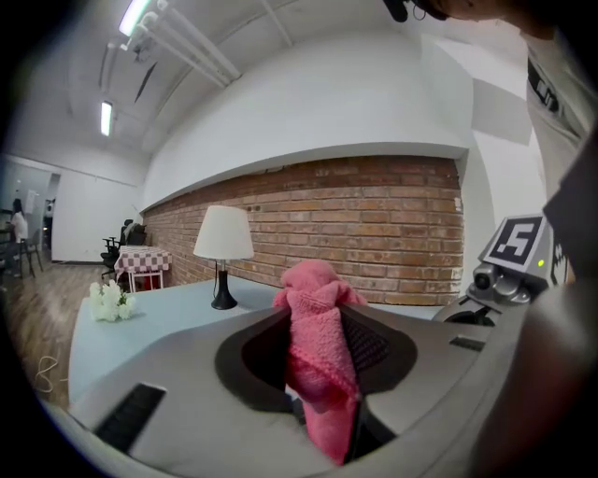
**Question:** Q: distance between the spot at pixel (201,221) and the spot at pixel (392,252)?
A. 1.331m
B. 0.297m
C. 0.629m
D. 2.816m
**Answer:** A. 1.331m

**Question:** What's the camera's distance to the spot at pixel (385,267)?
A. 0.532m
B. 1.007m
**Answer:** A. 0.532m

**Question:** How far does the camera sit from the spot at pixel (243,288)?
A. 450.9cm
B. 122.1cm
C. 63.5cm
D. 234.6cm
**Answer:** C. 63.5cm

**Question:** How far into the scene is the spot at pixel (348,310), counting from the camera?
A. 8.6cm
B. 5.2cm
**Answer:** A. 8.6cm

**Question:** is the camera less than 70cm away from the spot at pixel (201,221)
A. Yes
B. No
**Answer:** B. No

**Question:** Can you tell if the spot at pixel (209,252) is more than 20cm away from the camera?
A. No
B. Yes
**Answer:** B. Yes

